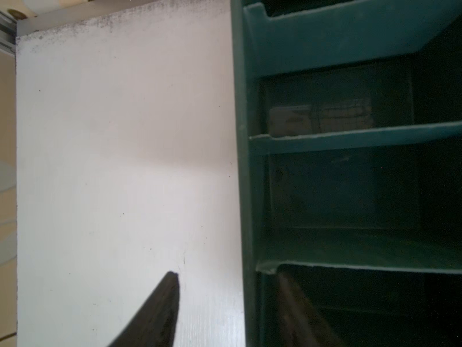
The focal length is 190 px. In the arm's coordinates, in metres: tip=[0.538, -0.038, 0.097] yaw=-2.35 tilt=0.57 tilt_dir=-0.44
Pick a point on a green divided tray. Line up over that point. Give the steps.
Green divided tray: at (370, 84)
Spot straight below the gripper: (245, 242)
Error right in the image ≈ 0.096 m
Error up in the image ≈ 0.116 m
Image right, in the arm's axes = (cos(yaw), sin(yaw)) = (cos(-2.35), sin(-2.35)) = (-0.703, -0.711)
Image up, in the arm's axes = (-sin(yaw), cos(yaw)) = (0.711, -0.703)
Move = error right × image right + error up × image up = 0.096 × (-0.703, -0.711) + 0.116 × (0.711, -0.703) = (0.015, -0.150) m
Target = tip + move = (0.538, -0.038) + (0.015, -0.150) = (0.553, -0.188) m
Distance to move = √(0.015² + (-0.150)²) = 0.151 m
Lined up before moving (within 0.02 m)? 0.151 ≥ 0.02, so no
